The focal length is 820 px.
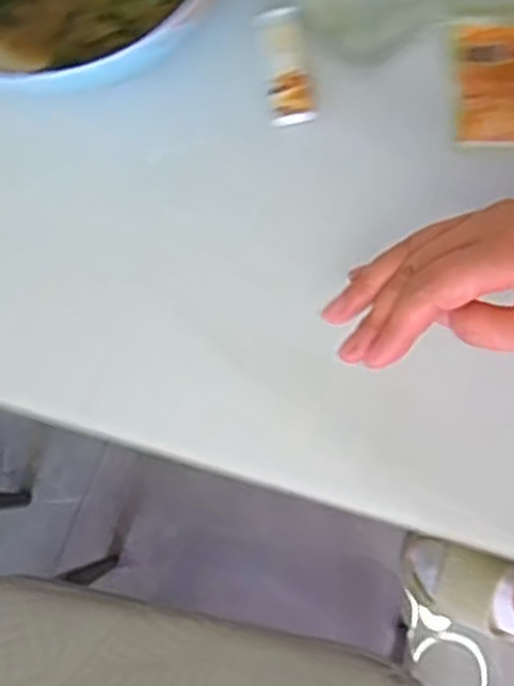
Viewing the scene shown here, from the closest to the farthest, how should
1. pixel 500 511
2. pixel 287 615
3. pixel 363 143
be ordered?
pixel 500 511
pixel 363 143
pixel 287 615

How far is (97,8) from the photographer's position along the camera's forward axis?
1.616 ft

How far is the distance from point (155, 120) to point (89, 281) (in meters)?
0.111

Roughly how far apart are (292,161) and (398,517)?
223 millimetres

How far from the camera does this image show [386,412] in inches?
18.84

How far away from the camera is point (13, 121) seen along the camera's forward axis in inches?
21.87

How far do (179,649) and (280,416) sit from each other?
13.92 inches

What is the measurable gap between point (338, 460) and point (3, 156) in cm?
29.5

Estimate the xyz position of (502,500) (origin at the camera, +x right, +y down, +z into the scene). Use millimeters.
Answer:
(137, 87, 460)

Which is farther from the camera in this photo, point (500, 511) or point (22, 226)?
point (22, 226)

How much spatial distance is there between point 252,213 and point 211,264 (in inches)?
1.61

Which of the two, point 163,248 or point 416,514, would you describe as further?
point 163,248

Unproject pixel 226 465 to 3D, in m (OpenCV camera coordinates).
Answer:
(-0.016, 0.067, 0.479)

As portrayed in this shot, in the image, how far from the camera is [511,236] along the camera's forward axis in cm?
33.5

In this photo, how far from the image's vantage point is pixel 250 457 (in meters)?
0.477

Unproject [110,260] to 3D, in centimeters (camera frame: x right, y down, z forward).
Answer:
(-9.0, -5.2, 51.6)

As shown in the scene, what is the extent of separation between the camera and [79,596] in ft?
2.569

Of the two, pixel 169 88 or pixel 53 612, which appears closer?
pixel 169 88

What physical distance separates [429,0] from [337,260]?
0.176 m

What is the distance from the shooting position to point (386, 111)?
502mm

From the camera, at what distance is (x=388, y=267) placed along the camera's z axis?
0.374 meters

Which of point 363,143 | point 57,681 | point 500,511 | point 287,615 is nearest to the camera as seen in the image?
point 500,511

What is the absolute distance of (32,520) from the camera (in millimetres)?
1243
